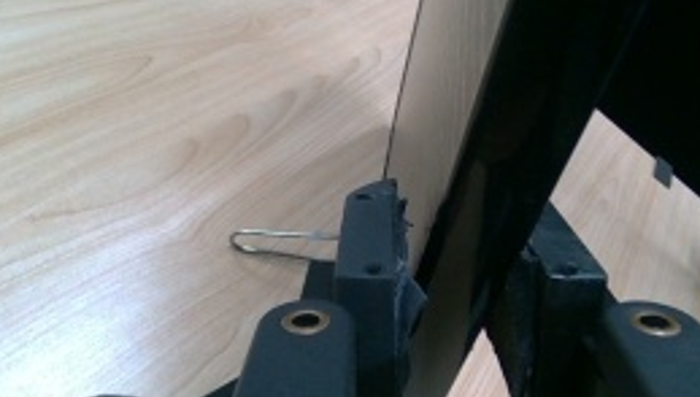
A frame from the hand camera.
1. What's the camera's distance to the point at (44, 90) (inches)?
About 12.1in.
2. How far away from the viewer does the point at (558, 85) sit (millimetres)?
67mm or so.
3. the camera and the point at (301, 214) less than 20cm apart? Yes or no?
no
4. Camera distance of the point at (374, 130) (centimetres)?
It's roughly 41.1cm from the lens.
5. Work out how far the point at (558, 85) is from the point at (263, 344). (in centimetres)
It comes to 4.6cm.
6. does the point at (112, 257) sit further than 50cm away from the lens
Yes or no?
no
